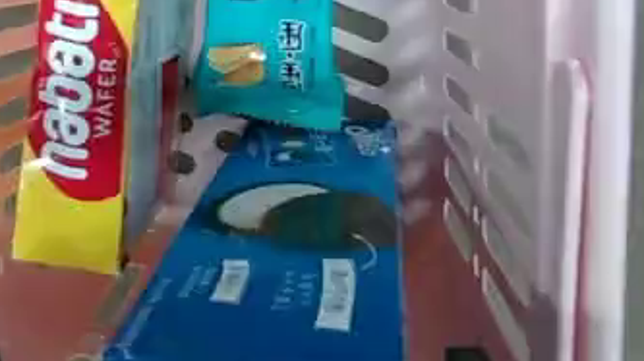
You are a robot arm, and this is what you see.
Input: Which object has less sideways clearance from the picture's left border, the blue cookie pack at (271, 342) or the yellow-orange wafer pack at (99, 12)?
1) the yellow-orange wafer pack
2) the blue cookie pack
Output: 1)
Input: Picture this frame reflected across its vertical center line. On which side of the blue cookie pack at (271, 342), right or left, does the yellow-orange wafer pack at (99, 12) land?
1) left
2) right
Output: 2)
